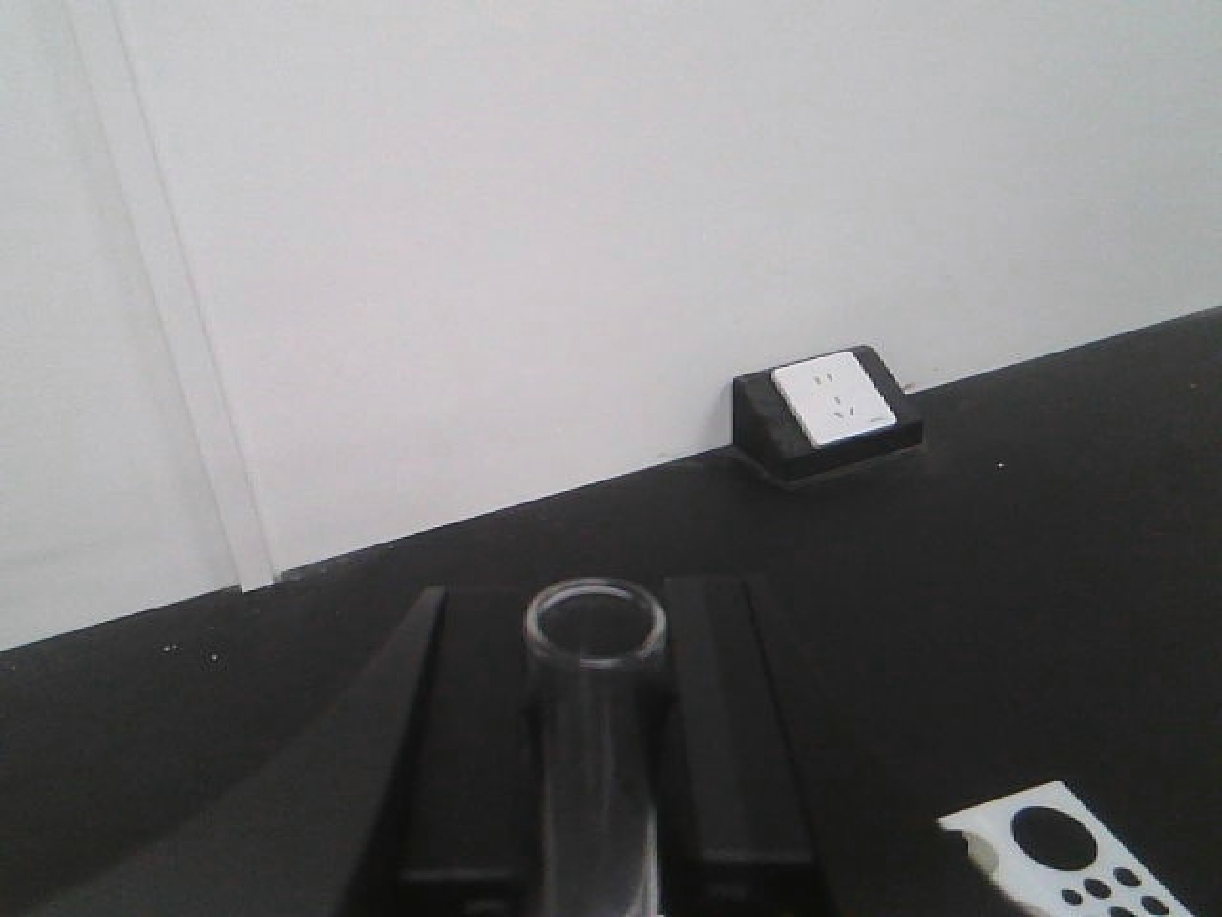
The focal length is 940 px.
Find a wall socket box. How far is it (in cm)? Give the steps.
Pixel: (829, 411)
Opposite edges: (733, 440), (902, 392)
Size in pixels = sqrt((902 - 733)**2 + (440 - 392)**2) = 176 px
True size ~ 15.6 cm
Distance = focal length * true size / size in pixels = 940 * 15.6 / 176 = 83.3 cm
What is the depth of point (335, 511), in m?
0.746
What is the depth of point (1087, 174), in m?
0.929
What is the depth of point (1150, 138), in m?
0.942
